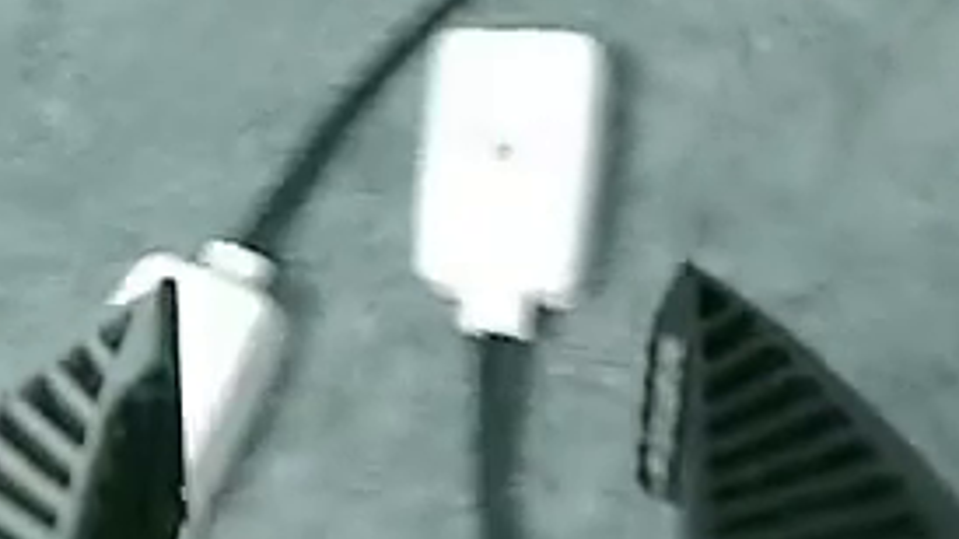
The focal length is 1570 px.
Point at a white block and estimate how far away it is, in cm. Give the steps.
Pixel: (502, 166)
Endpoints: (499, 333), (519, 30)
Apparent size = √((519 − 499)² + (333 − 30)²) = 304 px
True size ≈ 5.5 cm
Depth = focal length × true size ÷ apparent size = 1570 × 5.5 ÷ 304 = 28.4 cm
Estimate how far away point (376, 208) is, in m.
0.305
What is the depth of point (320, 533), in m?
0.281
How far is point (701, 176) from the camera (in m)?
0.292
